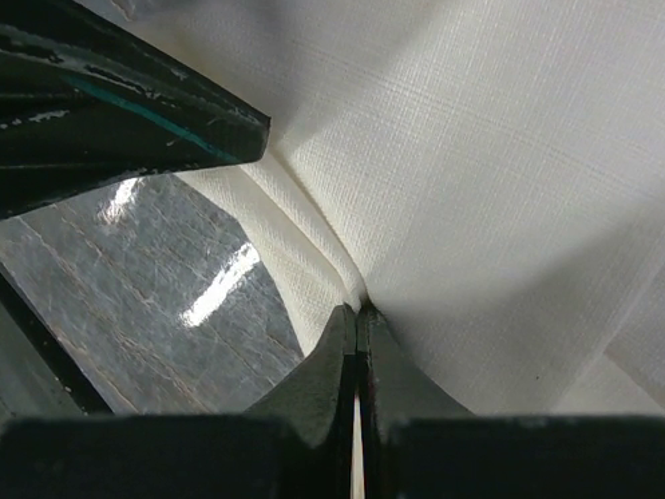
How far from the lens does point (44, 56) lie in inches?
3.08

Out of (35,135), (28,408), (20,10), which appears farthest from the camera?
(28,408)

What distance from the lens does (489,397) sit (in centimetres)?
13.1

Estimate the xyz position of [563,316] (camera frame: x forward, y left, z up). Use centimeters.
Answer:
(11.5, -5.2, -1.5)

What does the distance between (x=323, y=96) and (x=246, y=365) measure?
0.348ft

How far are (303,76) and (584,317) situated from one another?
0.087 metres

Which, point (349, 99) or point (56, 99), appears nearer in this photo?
point (56, 99)

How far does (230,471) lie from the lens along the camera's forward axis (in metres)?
0.033

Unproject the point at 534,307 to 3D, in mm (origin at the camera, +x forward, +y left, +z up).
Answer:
(118, -47, -13)

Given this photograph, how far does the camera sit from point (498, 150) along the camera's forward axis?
112 mm

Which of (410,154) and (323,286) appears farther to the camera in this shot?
(323,286)

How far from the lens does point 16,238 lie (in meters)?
0.248

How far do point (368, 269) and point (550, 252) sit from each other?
0.046 meters

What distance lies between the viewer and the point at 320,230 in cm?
13.8

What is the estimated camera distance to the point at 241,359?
193 mm

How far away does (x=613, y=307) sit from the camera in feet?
0.358

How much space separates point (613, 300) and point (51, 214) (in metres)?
0.215

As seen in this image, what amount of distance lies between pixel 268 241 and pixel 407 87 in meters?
0.059

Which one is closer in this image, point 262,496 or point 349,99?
point 262,496

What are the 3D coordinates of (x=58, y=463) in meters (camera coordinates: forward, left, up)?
(0.034, 0.017, -0.013)

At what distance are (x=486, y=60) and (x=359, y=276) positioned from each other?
0.203 feet

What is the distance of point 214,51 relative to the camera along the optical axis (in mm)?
137

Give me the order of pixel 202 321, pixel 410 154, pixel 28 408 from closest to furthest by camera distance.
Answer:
pixel 410 154 → pixel 202 321 → pixel 28 408
